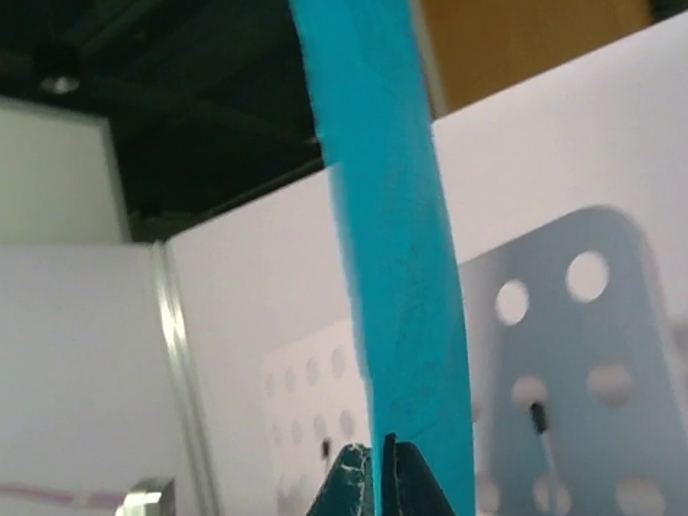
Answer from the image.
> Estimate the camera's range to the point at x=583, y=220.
Around 22.1cm.
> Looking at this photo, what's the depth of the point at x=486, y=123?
Roughly 63.1cm.
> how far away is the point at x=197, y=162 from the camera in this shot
Around 331.8cm.
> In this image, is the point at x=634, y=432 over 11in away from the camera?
no
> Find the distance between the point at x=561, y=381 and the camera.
22.7cm.
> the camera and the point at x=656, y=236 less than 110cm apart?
yes
